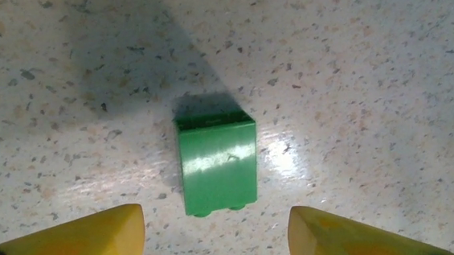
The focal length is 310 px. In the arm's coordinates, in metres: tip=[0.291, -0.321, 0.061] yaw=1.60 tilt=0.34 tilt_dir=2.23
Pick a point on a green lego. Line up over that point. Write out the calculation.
Green lego: pixel (218, 164)
Going straight down, the gripper lands at: (193, 172)
Error right in the picture ≈ 0.010 m
Error up in the picture ≈ 0.002 m
Picture right, in the arm's axes = (cos(yaw), sin(yaw)) = (cos(1.60), sin(1.60)) = (-0.029, 1.000)
Picture up, in the arm's axes = (-sin(yaw), cos(yaw)) = (-1.000, -0.029)
Move = error right · picture right + error up · picture up = 0.010 · (-0.029, 1.000) + 0.002 · (-1.000, -0.029) = (-0.002, 0.010) m
Goal = tip + move = (0.291, -0.321) + (-0.002, 0.010) = (0.289, -0.311) m
Distance to move = √((-0.002)² + 0.010²) = 0.010 m
Lined up before moving (within 0.02 m)? 0.010 < 0.02, so yes
